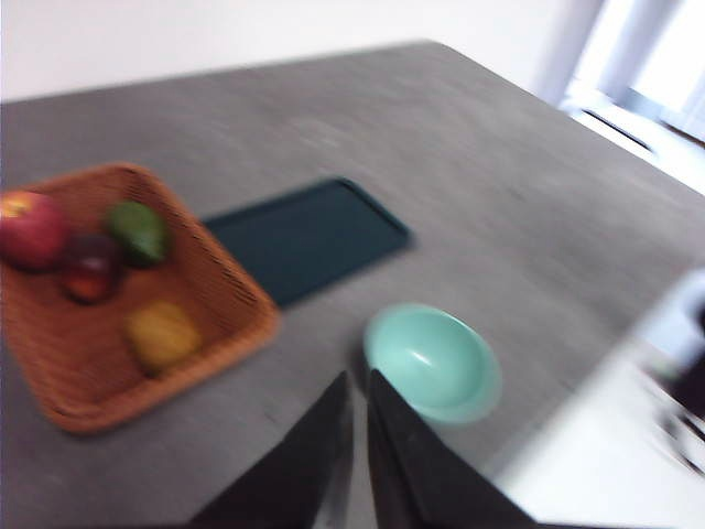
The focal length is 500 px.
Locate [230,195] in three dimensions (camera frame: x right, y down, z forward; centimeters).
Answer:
(-17.5, -9.4, 67.4)

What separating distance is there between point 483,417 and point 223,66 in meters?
0.77

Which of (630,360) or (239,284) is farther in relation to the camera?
(630,360)

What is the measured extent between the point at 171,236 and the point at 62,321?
0.435ft

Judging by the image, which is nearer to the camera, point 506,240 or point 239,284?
point 239,284

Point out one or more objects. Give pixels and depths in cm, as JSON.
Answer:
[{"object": "small rounded orange-brown fruit", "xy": [161, 336], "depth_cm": 43.0}, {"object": "red apple-like fruit", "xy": [32, 230], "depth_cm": 46.7}]

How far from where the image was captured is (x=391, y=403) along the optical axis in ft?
0.33

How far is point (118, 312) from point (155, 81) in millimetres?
514

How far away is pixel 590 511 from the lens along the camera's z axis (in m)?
0.45

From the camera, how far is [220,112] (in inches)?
32.26

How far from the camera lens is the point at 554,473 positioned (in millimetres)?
472

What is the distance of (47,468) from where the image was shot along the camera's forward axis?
0.39 m

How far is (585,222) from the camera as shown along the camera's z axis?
2.622 ft

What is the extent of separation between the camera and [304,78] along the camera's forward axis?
0.97 meters

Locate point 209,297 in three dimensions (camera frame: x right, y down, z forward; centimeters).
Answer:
(-15.3, 3.3, 50.9)

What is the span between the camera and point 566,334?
1.997 ft

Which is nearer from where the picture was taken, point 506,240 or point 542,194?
point 506,240

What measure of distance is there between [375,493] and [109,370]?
40.6 cm
